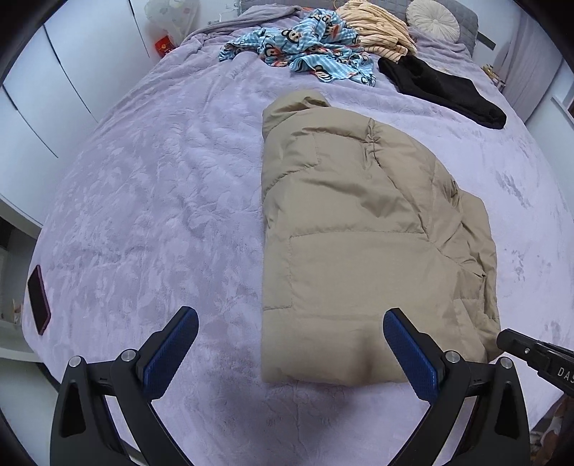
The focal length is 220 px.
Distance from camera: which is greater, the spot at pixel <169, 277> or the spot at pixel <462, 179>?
spot at pixel <462, 179>
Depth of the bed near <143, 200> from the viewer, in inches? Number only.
12
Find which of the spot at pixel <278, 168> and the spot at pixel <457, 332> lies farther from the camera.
spot at pixel <278, 168>
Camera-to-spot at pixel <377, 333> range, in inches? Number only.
5
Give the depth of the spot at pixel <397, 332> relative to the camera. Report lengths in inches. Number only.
4
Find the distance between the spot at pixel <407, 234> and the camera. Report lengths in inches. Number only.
7
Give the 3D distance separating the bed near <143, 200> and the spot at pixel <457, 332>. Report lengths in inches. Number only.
17
